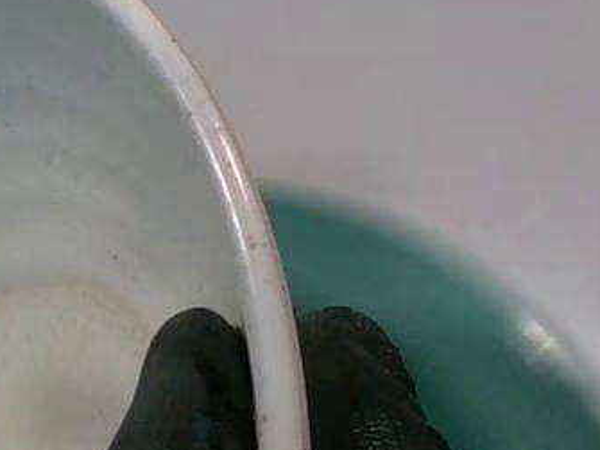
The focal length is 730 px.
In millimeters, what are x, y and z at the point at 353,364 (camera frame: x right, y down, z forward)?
(5, 14, 76)

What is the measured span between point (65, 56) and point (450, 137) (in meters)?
0.17

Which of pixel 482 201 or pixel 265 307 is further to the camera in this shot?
pixel 482 201

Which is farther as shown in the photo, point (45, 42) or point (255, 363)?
point (45, 42)

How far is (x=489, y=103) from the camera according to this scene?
27.0 centimetres

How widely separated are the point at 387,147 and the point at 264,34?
0.09 meters

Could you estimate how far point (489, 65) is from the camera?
28.3 cm

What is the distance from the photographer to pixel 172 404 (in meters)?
0.07

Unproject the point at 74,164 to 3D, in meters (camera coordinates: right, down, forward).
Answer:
(-0.038, -0.010, 0.120)

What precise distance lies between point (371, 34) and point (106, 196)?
0.672ft

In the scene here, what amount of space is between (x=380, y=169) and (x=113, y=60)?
163mm

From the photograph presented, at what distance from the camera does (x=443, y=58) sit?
0.29 m

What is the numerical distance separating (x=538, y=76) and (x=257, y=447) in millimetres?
240

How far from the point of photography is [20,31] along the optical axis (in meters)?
0.11

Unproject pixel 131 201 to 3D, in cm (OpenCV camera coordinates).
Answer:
(-2.7, -0.4, 11.4)

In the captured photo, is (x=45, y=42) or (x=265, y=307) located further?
(x=45, y=42)

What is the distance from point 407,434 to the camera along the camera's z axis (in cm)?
6.7

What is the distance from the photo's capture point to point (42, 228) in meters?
0.13

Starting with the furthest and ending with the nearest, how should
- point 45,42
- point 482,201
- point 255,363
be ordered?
point 482,201 > point 45,42 > point 255,363

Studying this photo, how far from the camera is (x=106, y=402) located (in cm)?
12.1

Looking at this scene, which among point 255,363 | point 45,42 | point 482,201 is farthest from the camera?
point 482,201

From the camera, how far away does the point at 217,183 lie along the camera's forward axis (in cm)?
7.3

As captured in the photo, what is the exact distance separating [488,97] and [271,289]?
21.9cm
